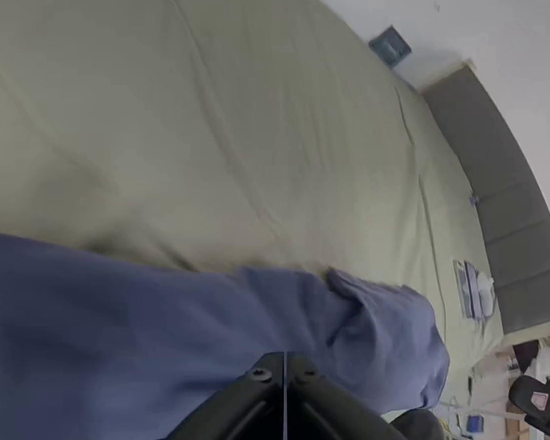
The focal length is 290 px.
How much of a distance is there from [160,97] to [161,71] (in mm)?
37

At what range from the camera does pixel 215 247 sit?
219 millimetres

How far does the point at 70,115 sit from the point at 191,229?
132 millimetres

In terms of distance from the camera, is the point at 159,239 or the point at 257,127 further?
the point at 257,127

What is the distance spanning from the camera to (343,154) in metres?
0.42

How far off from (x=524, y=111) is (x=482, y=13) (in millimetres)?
897

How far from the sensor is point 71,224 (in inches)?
6.02

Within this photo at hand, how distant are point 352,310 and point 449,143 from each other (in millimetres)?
1139

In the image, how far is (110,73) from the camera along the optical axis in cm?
20.7

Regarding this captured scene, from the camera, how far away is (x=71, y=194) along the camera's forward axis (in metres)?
0.16

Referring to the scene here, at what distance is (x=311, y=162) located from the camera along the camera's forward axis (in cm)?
35.2

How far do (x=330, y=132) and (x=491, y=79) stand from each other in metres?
1.48

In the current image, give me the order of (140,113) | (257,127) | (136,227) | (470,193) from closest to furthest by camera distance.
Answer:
(136,227), (140,113), (257,127), (470,193)

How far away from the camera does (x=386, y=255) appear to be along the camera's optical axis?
1.299 feet

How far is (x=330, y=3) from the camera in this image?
90.0 centimetres

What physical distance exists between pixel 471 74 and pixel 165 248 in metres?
1.50

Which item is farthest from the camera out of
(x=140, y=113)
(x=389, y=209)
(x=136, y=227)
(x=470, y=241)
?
(x=470, y=241)

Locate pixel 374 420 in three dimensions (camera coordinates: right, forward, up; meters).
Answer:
(0.026, 0.060, -0.052)

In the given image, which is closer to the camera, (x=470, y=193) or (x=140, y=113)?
(x=140, y=113)

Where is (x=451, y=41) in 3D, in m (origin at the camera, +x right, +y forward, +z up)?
(0.817, 1.007, 0.853)

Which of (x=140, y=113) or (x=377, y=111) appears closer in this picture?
(x=140, y=113)

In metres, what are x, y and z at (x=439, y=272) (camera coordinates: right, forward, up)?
(0.349, 0.533, -0.110)

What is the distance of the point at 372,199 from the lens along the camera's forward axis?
1.407 ft
